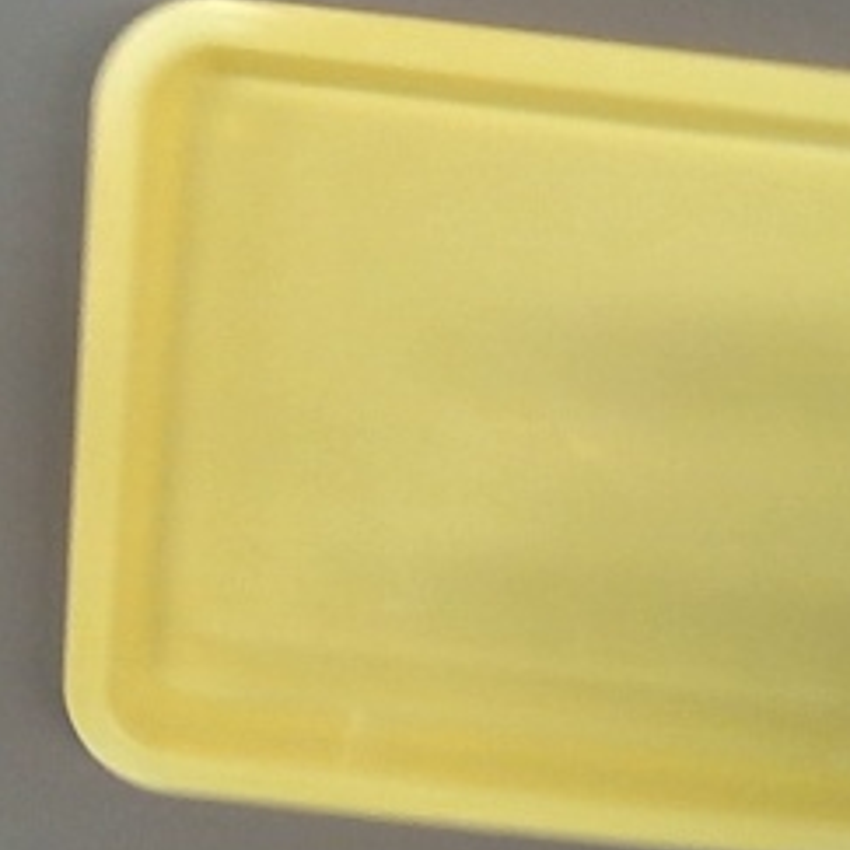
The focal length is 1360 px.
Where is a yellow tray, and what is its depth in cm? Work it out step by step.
Location: (606, 442)
Edge pixels: (562, 834), (655, 49)
Apparent span = sqrt((655 - 562)^2 + (834 - 49)^2) = 790 px
Real span: about 26.7 cm
Depth = focal length * real span / apparent span = 1360 * 26.7 / 790 = 46.0 cm
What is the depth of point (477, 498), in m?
0.465
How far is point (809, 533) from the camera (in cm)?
46.6
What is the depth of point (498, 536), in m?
0.469
